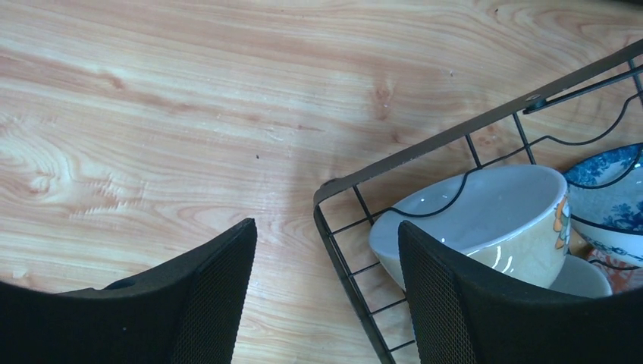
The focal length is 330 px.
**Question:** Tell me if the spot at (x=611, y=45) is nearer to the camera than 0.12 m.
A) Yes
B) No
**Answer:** B

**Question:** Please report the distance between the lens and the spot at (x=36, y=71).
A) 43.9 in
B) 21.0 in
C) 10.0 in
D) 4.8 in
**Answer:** C

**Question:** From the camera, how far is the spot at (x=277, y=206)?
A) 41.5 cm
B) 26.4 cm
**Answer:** B

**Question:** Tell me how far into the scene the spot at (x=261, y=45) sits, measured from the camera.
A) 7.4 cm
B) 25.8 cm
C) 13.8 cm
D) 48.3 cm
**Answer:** B

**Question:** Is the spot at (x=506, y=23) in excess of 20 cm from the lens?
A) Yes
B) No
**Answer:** A

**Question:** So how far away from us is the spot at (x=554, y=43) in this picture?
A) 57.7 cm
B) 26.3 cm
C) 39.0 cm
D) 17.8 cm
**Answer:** B

